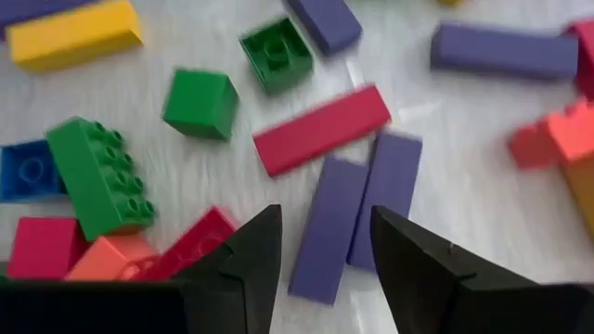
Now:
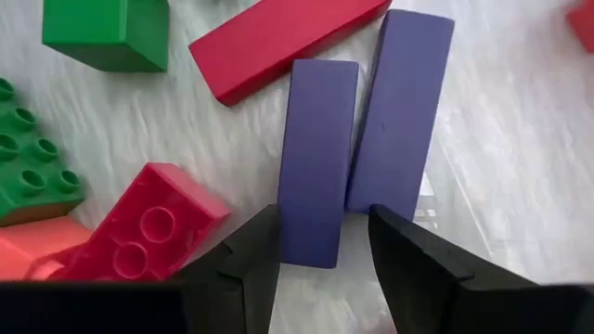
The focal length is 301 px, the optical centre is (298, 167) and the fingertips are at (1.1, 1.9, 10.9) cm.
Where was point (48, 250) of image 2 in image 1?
[132, 257]
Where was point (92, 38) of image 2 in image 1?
[194, 120]
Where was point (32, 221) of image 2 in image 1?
[120, 235]
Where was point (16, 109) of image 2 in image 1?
[124, 154]
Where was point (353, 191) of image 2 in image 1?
[354, 249]
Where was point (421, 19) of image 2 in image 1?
[401, 141]
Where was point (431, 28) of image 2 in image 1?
[406, 147]
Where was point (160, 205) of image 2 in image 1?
[215, 236]
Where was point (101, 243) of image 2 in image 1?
[170, 257]
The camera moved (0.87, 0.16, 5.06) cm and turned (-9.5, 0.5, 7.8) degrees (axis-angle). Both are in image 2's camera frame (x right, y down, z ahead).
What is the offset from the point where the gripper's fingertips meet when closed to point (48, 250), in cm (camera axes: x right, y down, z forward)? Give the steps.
Same point in image 1: (132, 257)
Lens distortion: small
Without the rotation = (132, 257) rotated by (9.5, -0.5, -7.8) degrees = (145, 226)
Shift in x = 145 − 48 = 97 px
Pixels from centre = 145 − 298 = -153 px
Depth = (focal length × move right − pixels from centre × move ahead) ÷ shift = (301 × 0.87 − (-153) × 5.06) ÷ 97 = (261.87 − (-774.18)) ÷ 97 = 1036.05 ÷ 97 = 10.7 cm
Right of the camera = (x − centre x) × depth ÷ focal length = (48 − 298) × 10.7 ÷ 301 = -8.9 cm
Down from the camera = (y − centre y) × depth ÷ focal length = (250 − 167) × 10.7 ÷ 301 = 3.0 cm
Offset = (right, down, depth) − fingertips = (-8.9, 3.0, 10.7) − (1.1, 1.9, 10.9) = (-10.0, 1.1, -0.2) cm
Is that point where the fingertips would close? no
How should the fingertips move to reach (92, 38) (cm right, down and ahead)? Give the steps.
Same point in image 1: (194, 120)
Lens distortion: small
Without the rotation = (194, 120) rotated by (9.5, -0.5, -7.8) degrees = (178, 83)
Shift in x = 178 − 92 = 86 px
Pixels from centre = 178 − 298 = -120 px
Depth = (focal length × move right − pixels from centre × move ahead) ÷ shift = (301 × 0.87 − (-120) × 5.06) ÷ 86 = (261.87 − (-607.2)) ÷ 86 = 869.07 ÷ 86 = 10.1 cm
Right of the camera = (x − centre x) × depth ÷ focal length = (92 − 298) × 10.1 ÷ 301 = -6.9 cm
Down from the camera = (y − centre y) × depth ÷ focal length = (38 − 167) × 10.1 ÷ 301 = -4.3 cm
Offset = (right, down, depth) − fingertips = (-6.9, -4.3, 10.1) − (1.1, 1.9, 10.9) = (-8.0, -6.2, -0.8) cm
Is that point where the fingertips would close? no
